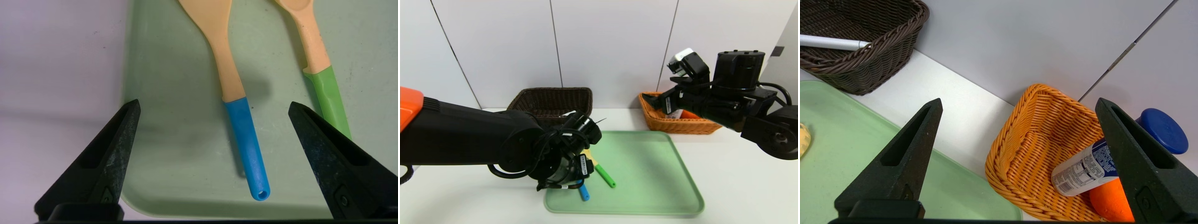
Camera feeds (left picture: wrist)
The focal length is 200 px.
Is the blue handle at (245, 146) more than 30 mm wide, edge to edge?

No.

